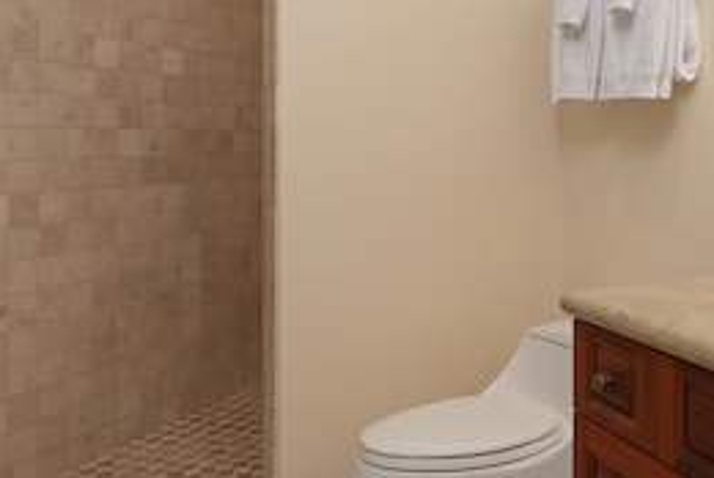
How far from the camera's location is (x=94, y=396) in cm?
298

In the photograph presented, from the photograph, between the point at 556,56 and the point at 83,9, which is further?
the point at 83,9

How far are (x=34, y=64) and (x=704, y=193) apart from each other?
2.06 meters

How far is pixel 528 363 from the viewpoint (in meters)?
1.94

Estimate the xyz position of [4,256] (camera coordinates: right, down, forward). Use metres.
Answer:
(-0.99, 0.03, 2.69)

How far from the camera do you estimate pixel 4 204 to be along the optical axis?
2.67 metres

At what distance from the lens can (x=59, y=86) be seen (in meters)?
2.76

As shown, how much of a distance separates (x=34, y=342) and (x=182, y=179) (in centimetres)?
75

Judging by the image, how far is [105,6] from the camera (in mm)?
2869

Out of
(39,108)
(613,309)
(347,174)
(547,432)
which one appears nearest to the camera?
(613,309)

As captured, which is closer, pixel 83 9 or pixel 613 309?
pixel 613 309

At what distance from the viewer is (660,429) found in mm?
997

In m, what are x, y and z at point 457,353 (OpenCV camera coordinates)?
(0.30, 0.32, 2.28)

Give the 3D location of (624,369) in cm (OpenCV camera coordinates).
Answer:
(37, 18, 107)

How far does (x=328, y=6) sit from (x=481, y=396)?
105cm

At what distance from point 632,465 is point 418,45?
1372 mm

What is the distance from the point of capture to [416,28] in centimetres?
212

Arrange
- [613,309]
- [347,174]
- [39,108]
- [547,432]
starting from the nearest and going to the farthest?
[613,309]
[547,432]
[347,174]
[39,108]

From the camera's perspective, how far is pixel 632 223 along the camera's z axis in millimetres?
1929

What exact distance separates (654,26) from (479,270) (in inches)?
35.5

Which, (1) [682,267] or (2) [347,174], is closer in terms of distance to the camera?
(1) [682,267]

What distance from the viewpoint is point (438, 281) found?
223 cm

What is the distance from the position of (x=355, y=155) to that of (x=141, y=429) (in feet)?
5.05
